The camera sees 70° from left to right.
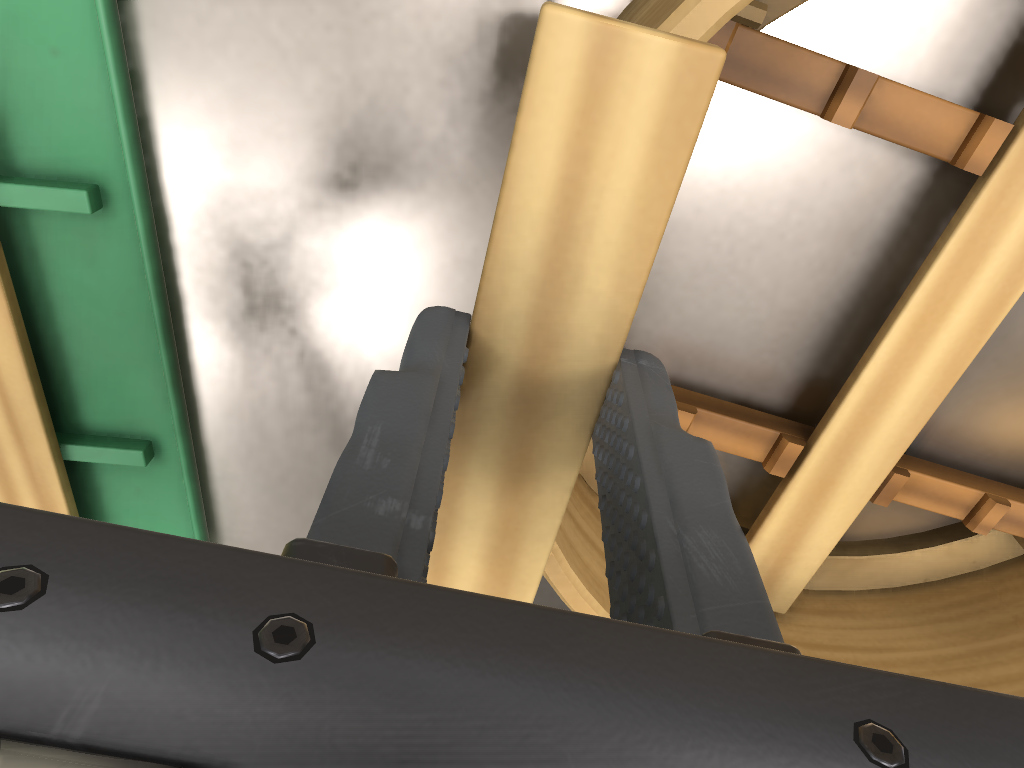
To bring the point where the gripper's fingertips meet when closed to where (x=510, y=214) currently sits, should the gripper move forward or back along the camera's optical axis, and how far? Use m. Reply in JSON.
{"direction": "back", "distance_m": 0.025}

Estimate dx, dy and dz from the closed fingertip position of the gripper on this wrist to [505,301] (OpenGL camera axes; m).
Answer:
(-0.006, 0.013, 0.016)

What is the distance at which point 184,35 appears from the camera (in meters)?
0.214

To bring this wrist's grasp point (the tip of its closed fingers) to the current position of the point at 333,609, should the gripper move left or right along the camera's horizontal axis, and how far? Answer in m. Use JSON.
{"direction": "left", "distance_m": 0.019}

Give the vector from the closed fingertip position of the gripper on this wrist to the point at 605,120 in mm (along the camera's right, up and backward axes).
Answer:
(11, 40, 34)

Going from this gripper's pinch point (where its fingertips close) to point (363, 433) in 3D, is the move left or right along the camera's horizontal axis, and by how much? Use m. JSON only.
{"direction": "left", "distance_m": 0.026}

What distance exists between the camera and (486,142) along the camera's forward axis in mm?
226

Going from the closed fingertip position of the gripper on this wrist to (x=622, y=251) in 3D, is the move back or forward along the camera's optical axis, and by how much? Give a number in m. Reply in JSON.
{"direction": "back", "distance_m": 0.022}

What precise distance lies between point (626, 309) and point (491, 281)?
0.026m

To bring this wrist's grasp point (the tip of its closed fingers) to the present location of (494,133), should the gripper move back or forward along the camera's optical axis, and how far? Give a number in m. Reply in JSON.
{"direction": "forward", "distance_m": 0.072}

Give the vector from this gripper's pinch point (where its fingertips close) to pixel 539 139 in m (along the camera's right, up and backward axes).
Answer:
(0.000, 0.038, 0.032)

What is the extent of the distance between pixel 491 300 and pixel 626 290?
0.025m

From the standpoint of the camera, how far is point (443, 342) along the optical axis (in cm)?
13.1

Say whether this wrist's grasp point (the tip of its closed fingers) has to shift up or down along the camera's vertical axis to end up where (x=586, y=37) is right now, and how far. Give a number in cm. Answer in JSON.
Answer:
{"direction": "up", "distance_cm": 5.1}

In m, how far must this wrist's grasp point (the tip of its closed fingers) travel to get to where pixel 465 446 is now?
0.022

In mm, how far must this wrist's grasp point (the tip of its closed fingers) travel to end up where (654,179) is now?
47

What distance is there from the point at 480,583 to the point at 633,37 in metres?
0.123

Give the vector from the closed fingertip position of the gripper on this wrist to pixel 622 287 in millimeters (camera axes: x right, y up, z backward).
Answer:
(16, 15, 18)

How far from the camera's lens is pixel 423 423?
108 mm

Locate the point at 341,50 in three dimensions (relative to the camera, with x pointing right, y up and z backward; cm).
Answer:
(-5.0, 9.8, -21.4)
